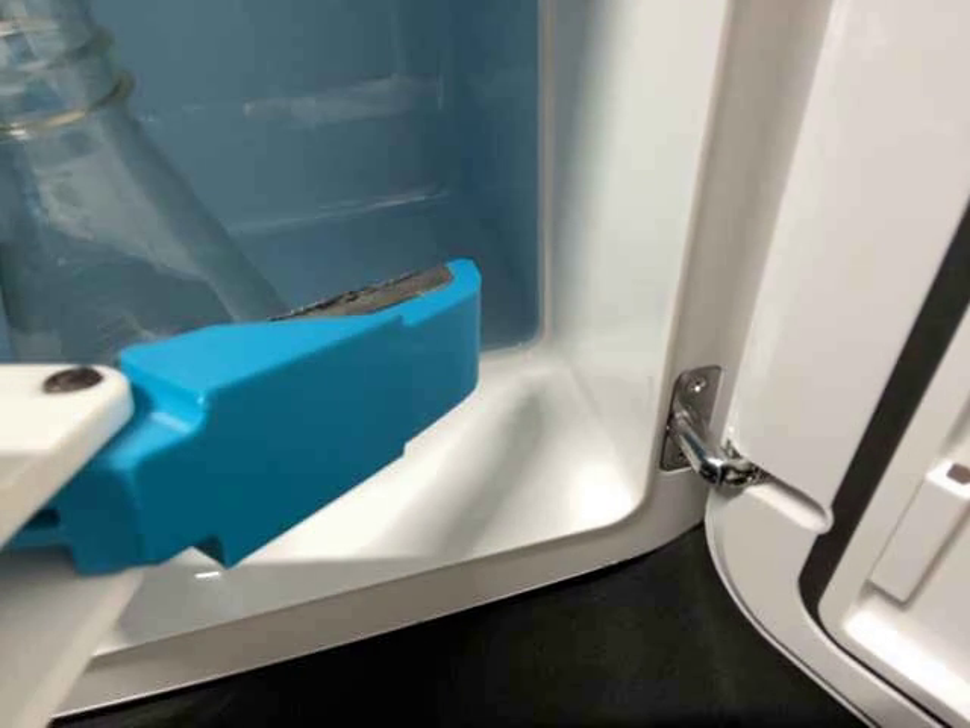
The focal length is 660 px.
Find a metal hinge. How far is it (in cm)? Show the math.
Pixel: (688, 443)
Edges: (676, 382), (718, 486)
Apparent size = √((718 − 676)² + (486 − 382)²) = 112 px
True size ≈ 2.6 cm
Distance from the camera = focal length × true size / apparent size = 660 × 2.6 / 112 = 15.3 cm
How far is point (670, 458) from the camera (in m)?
0.178
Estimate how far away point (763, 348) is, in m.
0.140
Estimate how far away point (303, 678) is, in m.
0.188
